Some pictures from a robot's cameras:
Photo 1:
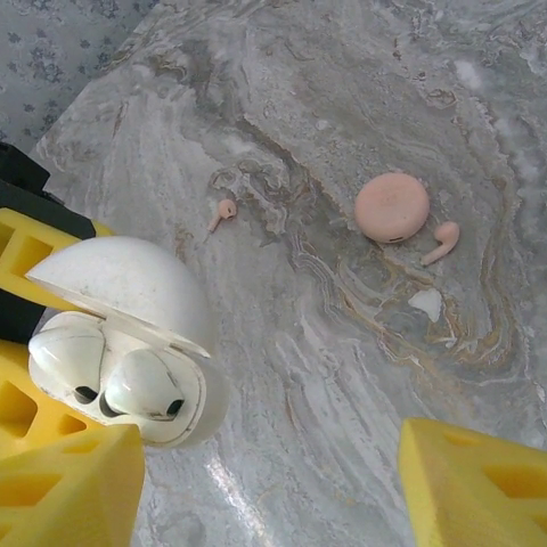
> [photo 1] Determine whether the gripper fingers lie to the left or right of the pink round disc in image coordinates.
Left
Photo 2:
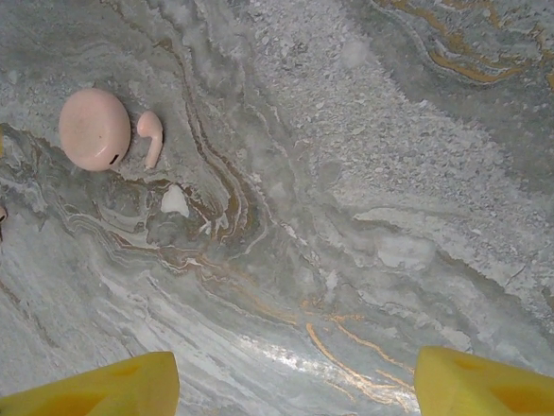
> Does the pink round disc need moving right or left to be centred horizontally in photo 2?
Right
